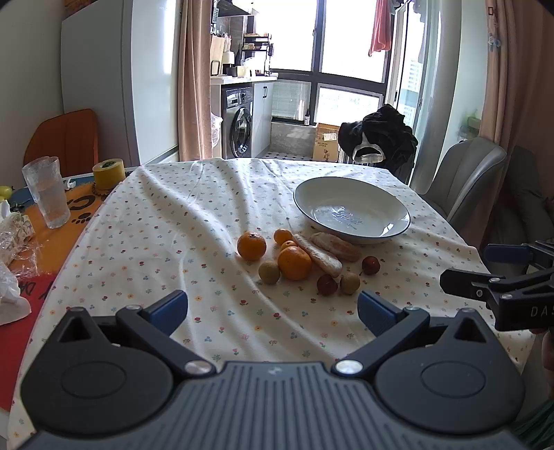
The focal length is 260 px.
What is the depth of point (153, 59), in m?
0.86
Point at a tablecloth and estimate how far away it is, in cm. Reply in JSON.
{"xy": [166, 221], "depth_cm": 41.0}
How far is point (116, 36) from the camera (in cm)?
66.9
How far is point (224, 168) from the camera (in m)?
0.60
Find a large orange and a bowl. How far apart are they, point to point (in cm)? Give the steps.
Large orange: pixel (251, 245), depth ≈ 33.5 cm
Bowl: pixel (351, 209), depth ≈ 47.4 cm
Gap in the image plane ≈ 18.6 cm
Depth gap = 47.4 - 33.5 = 13.9 cm
Straight-line distance = √(gap in the image plane² + depth gap²) = √(18.6² + 13.9²) = 23.2 cm
